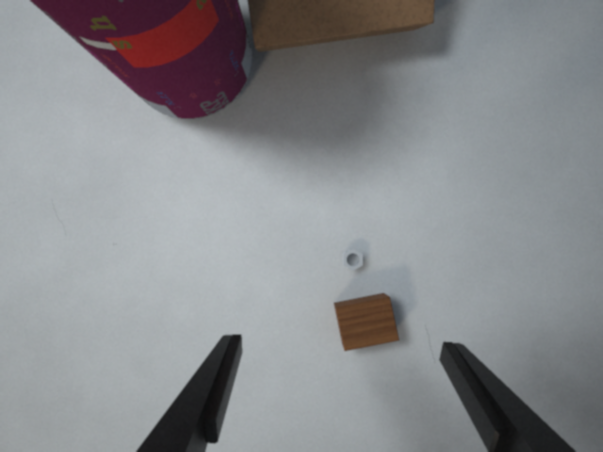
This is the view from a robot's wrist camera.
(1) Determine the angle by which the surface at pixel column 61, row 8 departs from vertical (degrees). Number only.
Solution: 0
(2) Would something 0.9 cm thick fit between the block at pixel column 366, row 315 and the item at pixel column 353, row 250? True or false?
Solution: True
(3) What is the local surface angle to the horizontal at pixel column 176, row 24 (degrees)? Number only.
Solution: 90
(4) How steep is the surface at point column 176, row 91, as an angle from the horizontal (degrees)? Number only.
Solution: 90
